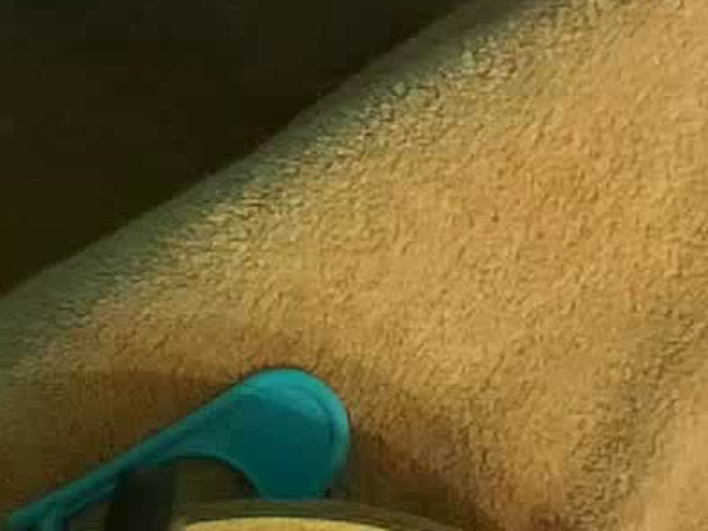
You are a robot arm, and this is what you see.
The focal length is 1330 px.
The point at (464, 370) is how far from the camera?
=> about 452 mm
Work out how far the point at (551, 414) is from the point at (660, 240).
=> about 69 mm
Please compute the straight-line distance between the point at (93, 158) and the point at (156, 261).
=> about 689 mm
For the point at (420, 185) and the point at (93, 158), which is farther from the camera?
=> the point at (93, 158)
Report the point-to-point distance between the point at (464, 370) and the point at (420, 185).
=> about 65 mm
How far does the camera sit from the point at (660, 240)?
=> about 458 mm
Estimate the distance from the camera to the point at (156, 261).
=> about 429 mm
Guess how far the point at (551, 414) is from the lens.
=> about 460 mm
